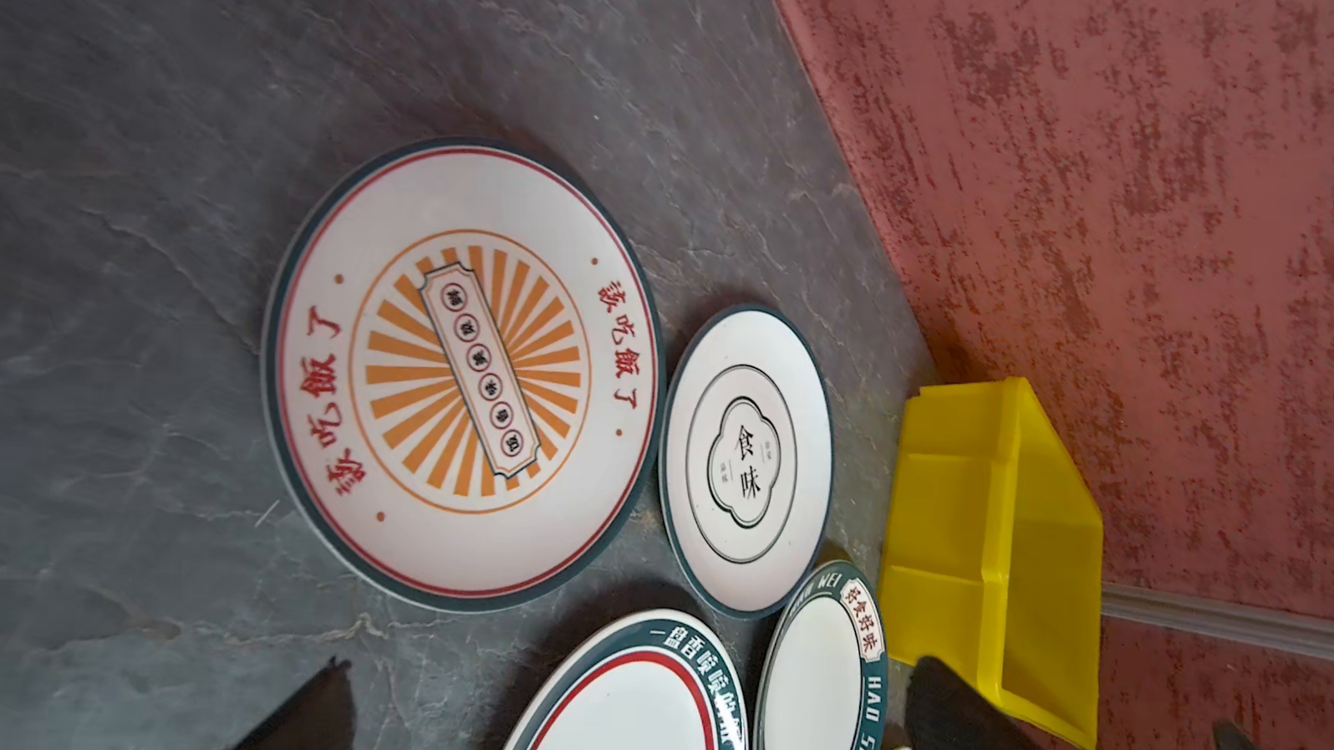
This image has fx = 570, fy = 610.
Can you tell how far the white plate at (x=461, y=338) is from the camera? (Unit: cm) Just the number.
23.7
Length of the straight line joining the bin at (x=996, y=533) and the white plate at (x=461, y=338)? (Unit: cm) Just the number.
42.0
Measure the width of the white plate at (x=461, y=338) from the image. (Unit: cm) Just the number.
17.6
